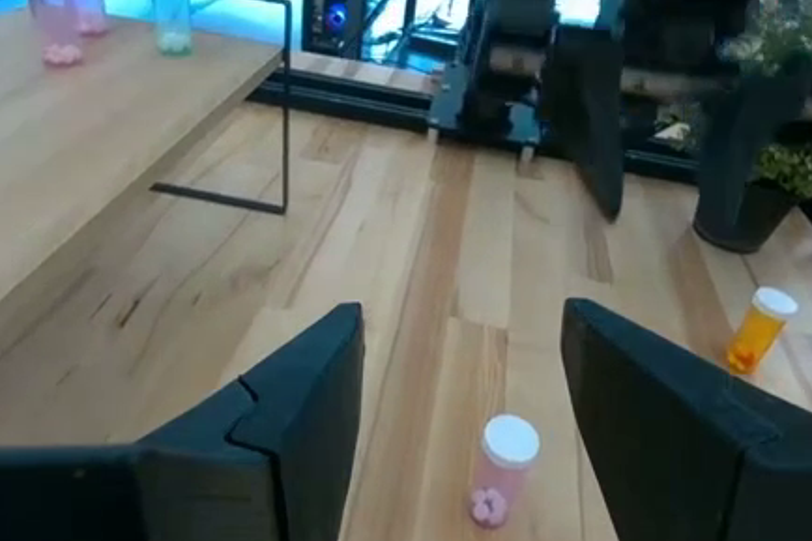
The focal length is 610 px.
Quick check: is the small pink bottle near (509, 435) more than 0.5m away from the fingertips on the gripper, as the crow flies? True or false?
false
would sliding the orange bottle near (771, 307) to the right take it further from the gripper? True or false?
true
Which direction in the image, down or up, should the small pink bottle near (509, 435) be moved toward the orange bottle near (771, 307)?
up
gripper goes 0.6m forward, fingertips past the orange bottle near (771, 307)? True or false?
true
